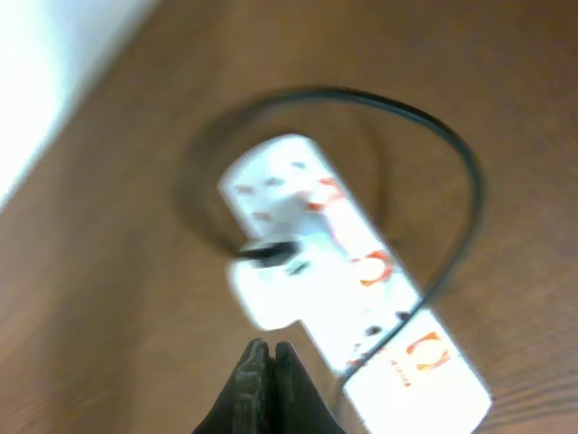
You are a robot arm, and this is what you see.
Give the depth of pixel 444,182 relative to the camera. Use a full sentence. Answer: Relative to the camera, pixel 444,182 sits at a depth of 23.7 centimetres.
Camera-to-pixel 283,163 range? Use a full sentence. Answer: The photo places pixel 283,163 at a depth of 25.3 centimetres.
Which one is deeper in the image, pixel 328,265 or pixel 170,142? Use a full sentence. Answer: Given pixel 170,142 and pixel 328,265, the farther one from the lens is pixel 170,142.
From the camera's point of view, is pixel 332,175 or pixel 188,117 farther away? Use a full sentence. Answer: Out of pixel 188,117 and pixel 332,175, the one further from the camera is pixel 188,117.
